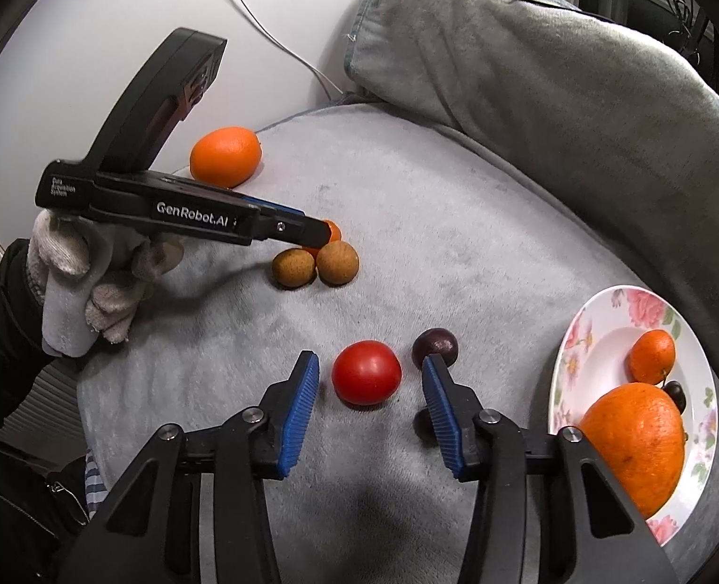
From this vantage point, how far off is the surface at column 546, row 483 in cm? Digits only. 5.4
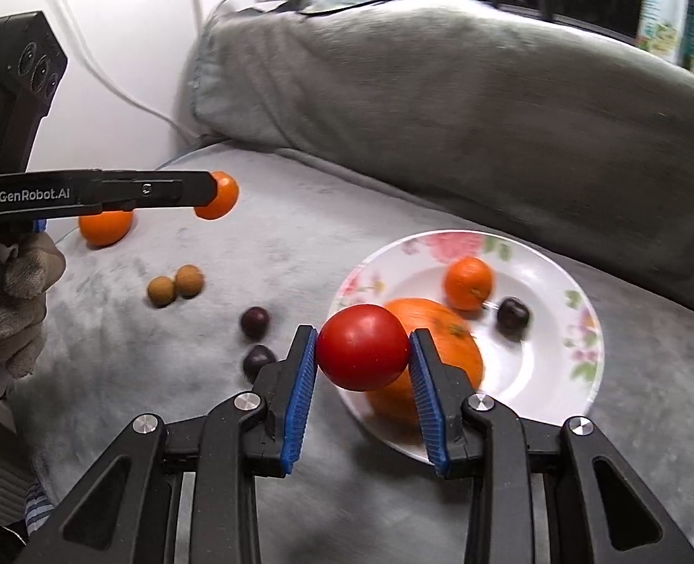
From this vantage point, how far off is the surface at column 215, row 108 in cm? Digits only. 41.9
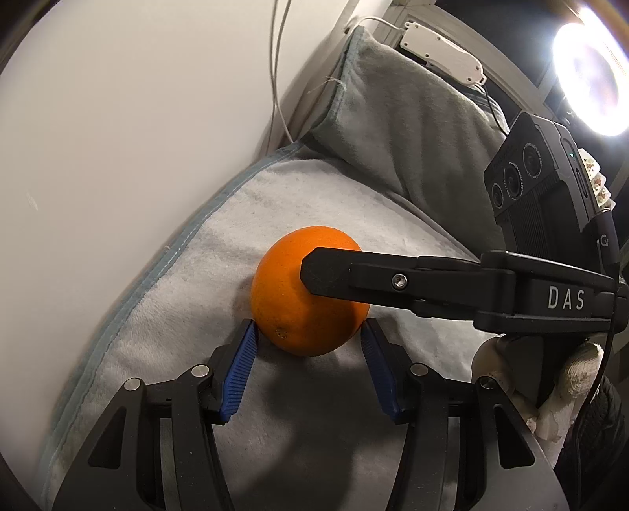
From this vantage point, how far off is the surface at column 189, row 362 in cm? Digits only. 10.6
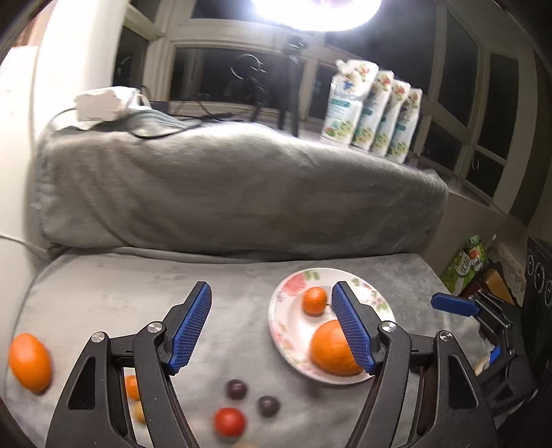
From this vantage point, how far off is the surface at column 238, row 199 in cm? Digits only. 27.7
